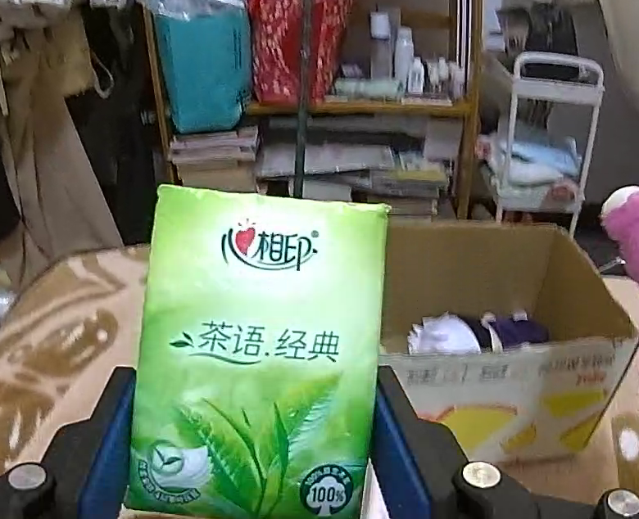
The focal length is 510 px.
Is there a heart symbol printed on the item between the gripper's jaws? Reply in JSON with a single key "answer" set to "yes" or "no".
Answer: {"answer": "yes"}
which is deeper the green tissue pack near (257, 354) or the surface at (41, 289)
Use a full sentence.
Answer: Between the green tissue pack near (257, 354) and the surface at (41, 289), the one lying at greater depth is the surface at (41, 289).
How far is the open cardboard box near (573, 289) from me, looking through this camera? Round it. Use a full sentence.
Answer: Relative to the camera, the open cardboard box near (573, 289) sits at a depth of 14 inches.
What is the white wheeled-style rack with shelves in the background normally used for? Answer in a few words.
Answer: Storing and holding household items
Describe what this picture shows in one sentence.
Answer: A gripper holds a green packet with Chinese writing and tea leaves on it above a patterned brown cover, with an open cardboard box behind it and cluttered shelves in the background.
